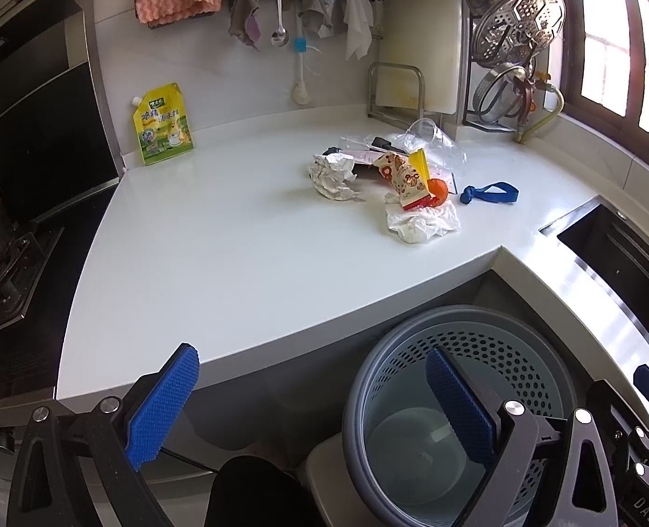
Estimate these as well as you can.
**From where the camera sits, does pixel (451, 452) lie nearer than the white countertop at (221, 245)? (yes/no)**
no

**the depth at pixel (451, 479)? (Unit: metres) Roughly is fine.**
0.33 m.

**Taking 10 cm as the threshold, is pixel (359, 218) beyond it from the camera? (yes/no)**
yes

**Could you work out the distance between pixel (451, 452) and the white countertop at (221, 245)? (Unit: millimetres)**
Best guess: 485 mm.

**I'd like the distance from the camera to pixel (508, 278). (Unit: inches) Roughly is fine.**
Around 11 in.

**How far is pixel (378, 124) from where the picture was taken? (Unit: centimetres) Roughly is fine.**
About 67 cm from the camera.

